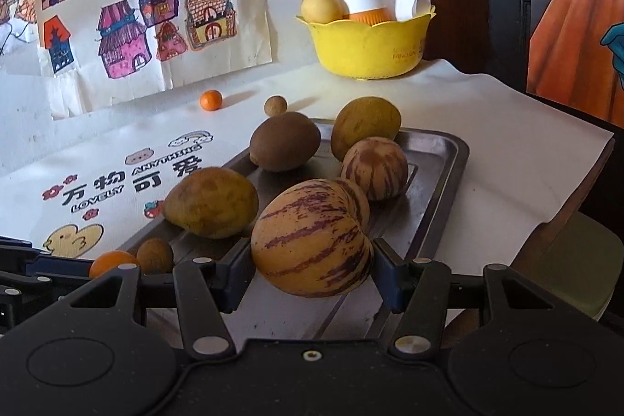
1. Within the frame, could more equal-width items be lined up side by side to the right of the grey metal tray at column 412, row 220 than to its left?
No
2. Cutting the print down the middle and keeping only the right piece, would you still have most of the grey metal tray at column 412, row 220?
Yes
